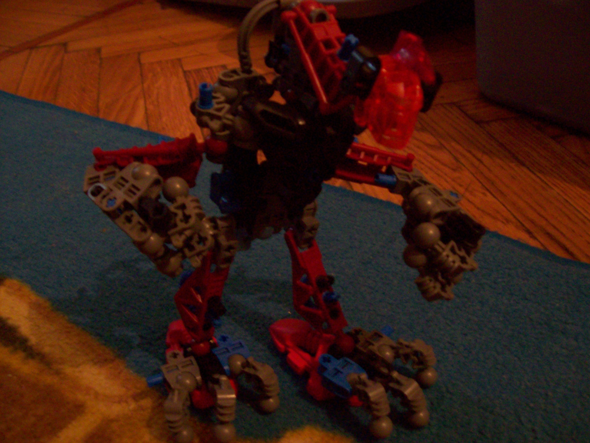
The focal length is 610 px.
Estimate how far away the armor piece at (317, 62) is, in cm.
24.6
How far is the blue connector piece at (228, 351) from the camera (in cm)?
32.5
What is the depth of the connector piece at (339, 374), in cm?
31.0
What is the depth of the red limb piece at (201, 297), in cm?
30.7
